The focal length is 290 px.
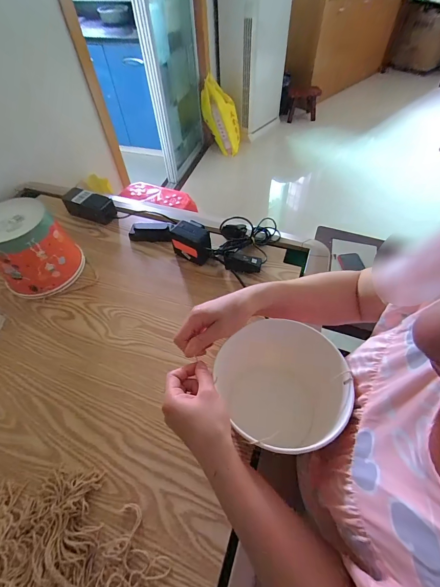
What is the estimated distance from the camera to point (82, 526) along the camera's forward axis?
366 mm

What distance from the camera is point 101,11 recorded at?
6.508ft

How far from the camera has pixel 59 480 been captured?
1.327ft

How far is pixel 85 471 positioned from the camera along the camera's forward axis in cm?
41.1

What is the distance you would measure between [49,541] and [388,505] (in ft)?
1.221

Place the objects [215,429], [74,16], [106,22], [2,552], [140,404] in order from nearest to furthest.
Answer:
[215,429], [2,552], [140,404], [74,16], [106,22]

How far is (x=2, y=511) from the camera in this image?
37.3cm

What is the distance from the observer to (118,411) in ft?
1.512

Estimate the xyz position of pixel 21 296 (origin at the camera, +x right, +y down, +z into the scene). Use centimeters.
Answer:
(-40.8, 0.4, 59.8)

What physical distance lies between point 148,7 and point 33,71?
2.938ft

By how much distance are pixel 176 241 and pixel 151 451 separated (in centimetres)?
38.7

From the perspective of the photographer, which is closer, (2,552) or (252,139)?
(2,552)

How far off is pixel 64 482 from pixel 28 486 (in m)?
0.050

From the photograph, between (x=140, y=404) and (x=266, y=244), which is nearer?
(x=140, y=404)

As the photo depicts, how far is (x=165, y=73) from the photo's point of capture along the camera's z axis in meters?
1.771

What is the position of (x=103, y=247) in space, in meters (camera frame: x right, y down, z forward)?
(-0.274, -0.108, 0.682)

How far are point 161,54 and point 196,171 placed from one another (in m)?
0.849

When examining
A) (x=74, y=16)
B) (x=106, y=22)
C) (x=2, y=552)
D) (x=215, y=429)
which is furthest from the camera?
(x=106, y=22)

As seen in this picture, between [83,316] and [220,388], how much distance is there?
12.15 inches

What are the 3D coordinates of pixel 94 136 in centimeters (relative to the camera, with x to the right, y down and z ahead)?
(-53.4, -67.3, 122.6)

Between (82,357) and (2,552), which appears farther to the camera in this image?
(82,357)

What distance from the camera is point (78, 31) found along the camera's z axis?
1.021 metres

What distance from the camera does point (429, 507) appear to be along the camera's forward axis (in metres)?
0.215
